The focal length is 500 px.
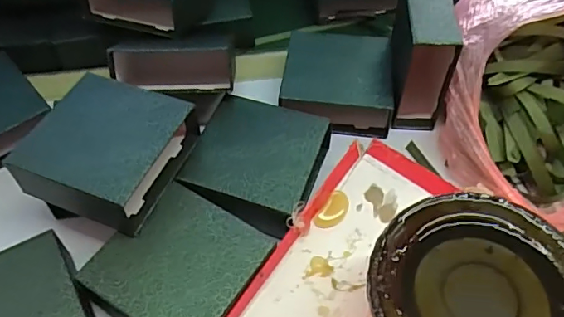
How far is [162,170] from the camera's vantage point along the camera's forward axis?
0.356 m

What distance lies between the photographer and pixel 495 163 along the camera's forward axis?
37.6 centimetres

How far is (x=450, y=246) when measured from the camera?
27.8 centimetres

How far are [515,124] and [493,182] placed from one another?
5.5 cm

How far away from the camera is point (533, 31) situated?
1.334ft

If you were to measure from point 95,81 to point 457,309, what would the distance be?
0.283m

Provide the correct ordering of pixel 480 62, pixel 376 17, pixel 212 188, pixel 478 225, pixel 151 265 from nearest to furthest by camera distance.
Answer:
pixel 478 225, pixel 151 265, pixel 212 188, pixel 480 62, pixel 376 17

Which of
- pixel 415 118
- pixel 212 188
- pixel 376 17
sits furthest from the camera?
pixel 376 17

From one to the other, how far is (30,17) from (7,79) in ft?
0.260

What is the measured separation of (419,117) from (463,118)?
0.173 feet

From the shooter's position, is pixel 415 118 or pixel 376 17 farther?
pixel 376 17

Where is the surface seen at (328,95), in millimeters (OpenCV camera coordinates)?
(38, -52, 408)

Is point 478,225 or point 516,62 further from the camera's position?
point 516,62

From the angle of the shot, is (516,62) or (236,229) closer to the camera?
(236,229)

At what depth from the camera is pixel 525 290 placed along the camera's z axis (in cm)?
26.2

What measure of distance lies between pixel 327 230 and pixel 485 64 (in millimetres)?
180

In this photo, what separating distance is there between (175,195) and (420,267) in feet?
0.557

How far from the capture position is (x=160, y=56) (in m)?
0.448

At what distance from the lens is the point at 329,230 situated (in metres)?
0.351

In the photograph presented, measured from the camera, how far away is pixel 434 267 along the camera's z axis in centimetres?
27.1

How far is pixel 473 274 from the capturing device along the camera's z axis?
0.270m

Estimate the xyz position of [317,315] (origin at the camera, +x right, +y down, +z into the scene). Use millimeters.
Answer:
(23, 101, 321)

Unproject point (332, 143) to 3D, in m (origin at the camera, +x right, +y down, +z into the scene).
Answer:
(0.042, -0.012, 0.416)
